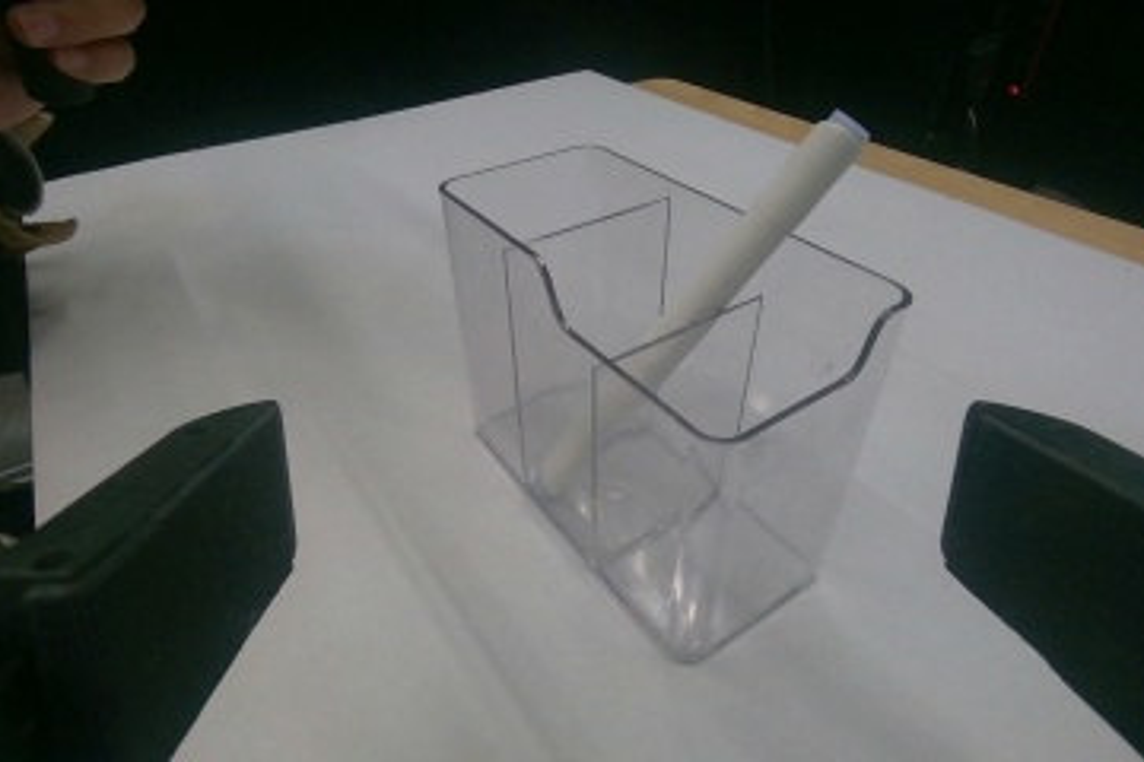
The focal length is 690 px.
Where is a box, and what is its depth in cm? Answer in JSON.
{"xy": [691, 496], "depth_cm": 15.3}
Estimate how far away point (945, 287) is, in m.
0.352
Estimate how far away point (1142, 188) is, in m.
1.558
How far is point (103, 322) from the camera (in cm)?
34.8
